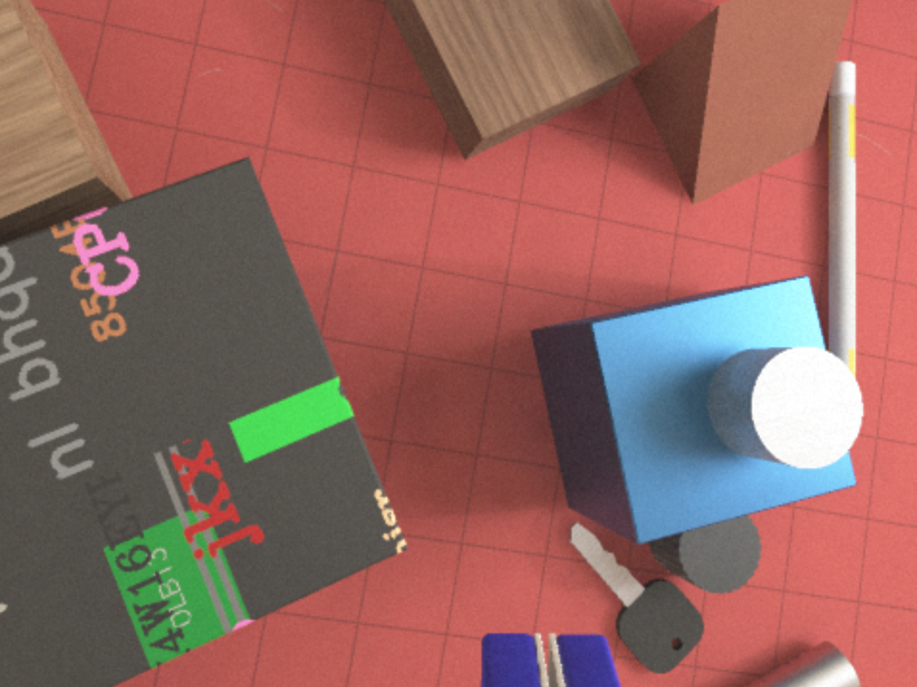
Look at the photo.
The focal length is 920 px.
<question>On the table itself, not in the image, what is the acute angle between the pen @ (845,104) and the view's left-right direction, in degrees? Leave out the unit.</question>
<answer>87</answer>
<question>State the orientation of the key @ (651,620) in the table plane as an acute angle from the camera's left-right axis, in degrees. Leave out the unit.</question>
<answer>49</answer>
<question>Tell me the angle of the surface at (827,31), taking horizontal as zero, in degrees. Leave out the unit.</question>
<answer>54</answer>
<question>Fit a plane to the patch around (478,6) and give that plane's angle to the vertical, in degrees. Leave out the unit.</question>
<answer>90</answer>
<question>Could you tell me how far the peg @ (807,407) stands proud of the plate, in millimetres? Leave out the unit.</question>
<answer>25</answer>
